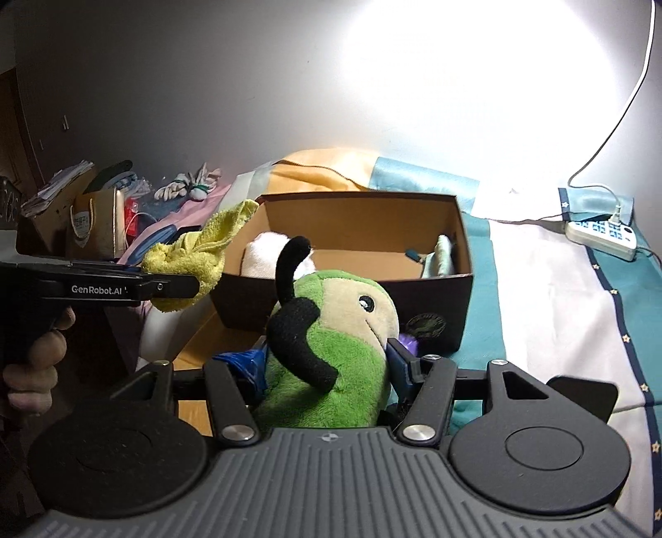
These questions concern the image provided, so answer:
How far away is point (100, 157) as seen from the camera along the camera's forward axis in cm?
103.9

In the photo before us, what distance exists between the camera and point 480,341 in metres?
0.341

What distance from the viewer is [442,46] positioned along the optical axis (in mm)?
475

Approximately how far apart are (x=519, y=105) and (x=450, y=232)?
1.134 ft

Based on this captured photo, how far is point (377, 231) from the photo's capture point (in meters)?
0.499

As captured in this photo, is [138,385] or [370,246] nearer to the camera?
[138,385]

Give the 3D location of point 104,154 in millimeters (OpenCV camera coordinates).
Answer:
(-1001, -500, 1017)

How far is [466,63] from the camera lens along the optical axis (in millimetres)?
478

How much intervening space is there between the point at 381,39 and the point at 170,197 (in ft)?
2.405

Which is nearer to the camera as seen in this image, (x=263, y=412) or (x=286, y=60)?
(x=263, y=412)

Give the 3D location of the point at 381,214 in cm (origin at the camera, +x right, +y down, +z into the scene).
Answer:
(7.9, -8.3, 48.0)

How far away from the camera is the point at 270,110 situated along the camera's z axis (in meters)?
0.694

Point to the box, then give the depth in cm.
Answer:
(364,215), 48.8 cm

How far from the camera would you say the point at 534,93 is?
0.452m

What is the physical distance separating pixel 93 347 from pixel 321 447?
4.199ft

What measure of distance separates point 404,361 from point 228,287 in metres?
0.287

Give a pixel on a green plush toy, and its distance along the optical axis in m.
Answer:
[343, 355], 0.109 m

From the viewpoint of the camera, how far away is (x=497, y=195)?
578 millimetres

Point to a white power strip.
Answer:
(604,233)

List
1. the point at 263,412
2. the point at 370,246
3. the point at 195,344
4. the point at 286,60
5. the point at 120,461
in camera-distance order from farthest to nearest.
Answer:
the point at 286,60 → the point at 370,246 → the point at 195,344 → the point at 263,412 → the point at 120,461
